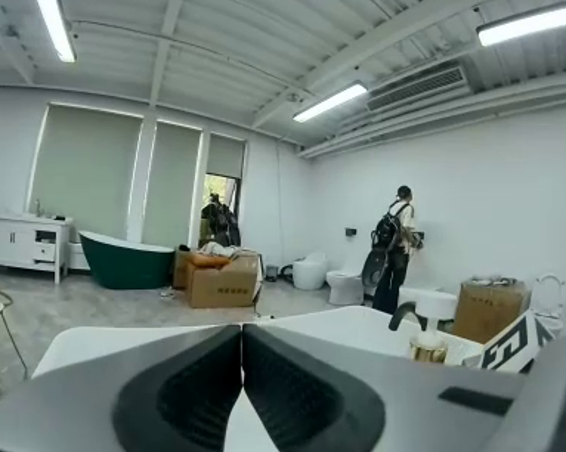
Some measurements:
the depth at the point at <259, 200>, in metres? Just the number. 3.832
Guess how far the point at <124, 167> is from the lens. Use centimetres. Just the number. 262.7
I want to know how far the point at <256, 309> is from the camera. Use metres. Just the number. 2.451
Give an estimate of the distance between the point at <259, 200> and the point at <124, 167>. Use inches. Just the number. 88.1
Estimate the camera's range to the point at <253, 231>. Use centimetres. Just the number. 379.5
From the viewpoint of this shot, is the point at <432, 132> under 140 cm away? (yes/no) no
